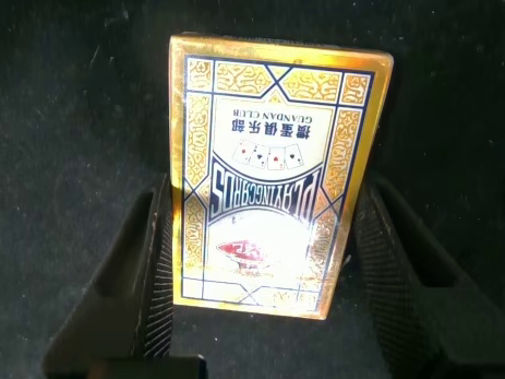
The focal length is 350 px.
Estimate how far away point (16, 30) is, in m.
0.110
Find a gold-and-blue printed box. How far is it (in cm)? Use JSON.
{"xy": [274, 179], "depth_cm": 11.2}
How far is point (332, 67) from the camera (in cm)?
9.7
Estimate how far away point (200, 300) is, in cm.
13.7
